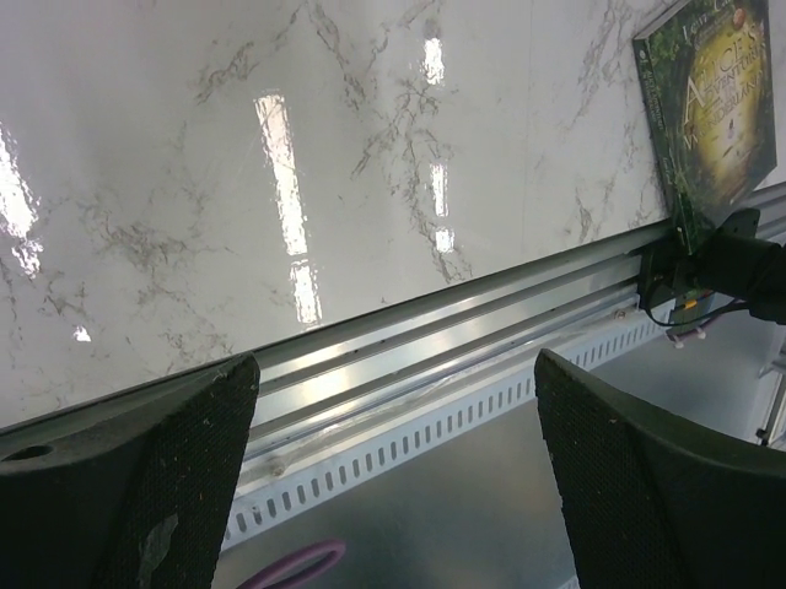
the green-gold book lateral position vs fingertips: Right by 24.8 centimetres.
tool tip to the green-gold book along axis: 31.4 centimetres.
